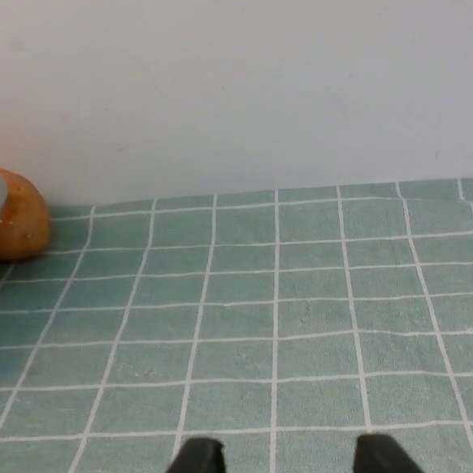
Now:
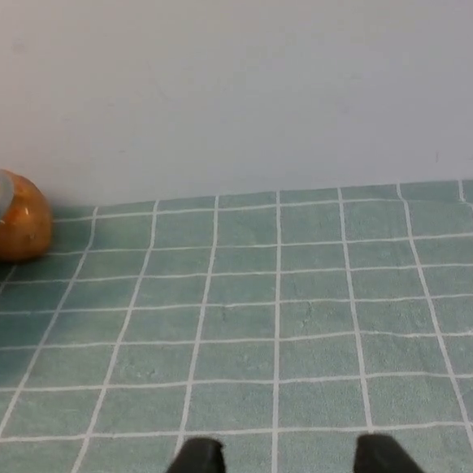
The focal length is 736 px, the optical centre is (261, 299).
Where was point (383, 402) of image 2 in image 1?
[381, 401]
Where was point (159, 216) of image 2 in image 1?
[157, 215]
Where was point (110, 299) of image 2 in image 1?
[108, 298]
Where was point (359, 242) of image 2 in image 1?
[358, 241]
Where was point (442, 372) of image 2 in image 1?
[441, 371]
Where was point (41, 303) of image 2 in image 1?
[38, 302]
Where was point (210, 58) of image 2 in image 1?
[208, 56]
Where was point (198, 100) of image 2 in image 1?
[196, 98]
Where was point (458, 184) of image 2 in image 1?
[457, 182]
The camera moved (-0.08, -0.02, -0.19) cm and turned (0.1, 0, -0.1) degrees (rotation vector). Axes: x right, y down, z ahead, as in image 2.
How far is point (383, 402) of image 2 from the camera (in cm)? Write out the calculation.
Same point in image 1: (381, 401)
Lens distortion: small
Without the rotation = (381, 401) rotated by (-0.1, 0, 0.1) degrees = (381, 403)
Disparity in x = 381 - 383 = -2 px, too small to triangulate
Estimated depth ≈ 38.0 cm
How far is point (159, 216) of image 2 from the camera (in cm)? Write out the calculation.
Same point in image 1: (157, 215)
Lens distortion: small
Without the rotation = (157, 215) rotated by (-0.1, 0, 0.1) degrees = (157, 216)
Disparity in x = 157 - 159 = -2 px, too small to triangulate
Estimated depth ≈ 58.4 cm
